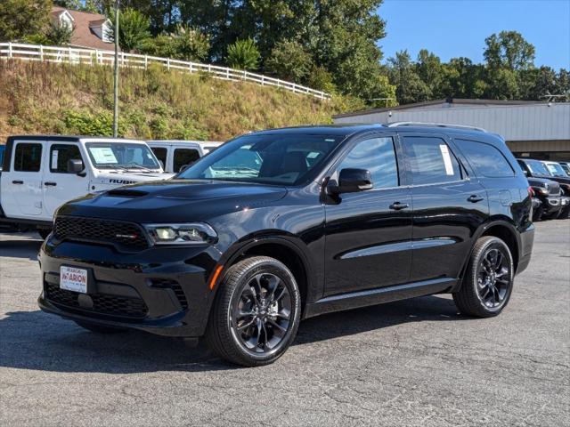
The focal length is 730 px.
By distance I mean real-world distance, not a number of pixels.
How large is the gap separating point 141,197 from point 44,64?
34661mm

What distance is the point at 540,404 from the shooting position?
4.65 metres

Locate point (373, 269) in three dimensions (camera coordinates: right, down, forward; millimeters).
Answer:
(728, 458, 6012)

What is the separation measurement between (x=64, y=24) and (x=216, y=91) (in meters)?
13.8

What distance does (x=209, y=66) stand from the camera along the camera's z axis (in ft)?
155

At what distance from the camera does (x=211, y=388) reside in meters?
4.71

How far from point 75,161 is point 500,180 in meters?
6.74

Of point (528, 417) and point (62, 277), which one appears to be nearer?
point (528, 417)

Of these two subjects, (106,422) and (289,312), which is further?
(289,312)

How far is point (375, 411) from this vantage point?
14.4ft

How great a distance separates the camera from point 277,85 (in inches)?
2050

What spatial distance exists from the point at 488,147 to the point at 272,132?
2453mm

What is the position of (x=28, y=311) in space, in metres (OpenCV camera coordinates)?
(-2.43, 0.93, 6.91)

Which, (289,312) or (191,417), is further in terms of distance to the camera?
(289,312)

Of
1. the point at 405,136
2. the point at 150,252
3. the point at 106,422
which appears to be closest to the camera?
the point at 106,422

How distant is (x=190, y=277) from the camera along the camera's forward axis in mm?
4859

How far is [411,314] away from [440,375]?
2.28 m

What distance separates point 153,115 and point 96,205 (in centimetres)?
3577

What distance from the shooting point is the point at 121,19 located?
160 ft

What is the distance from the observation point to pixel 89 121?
3584cm

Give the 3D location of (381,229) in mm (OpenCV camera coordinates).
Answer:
(800, 136, 6051)

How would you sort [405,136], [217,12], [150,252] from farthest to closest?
[217,12] → [405,136] → [150,252]

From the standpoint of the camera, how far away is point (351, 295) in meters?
5.89
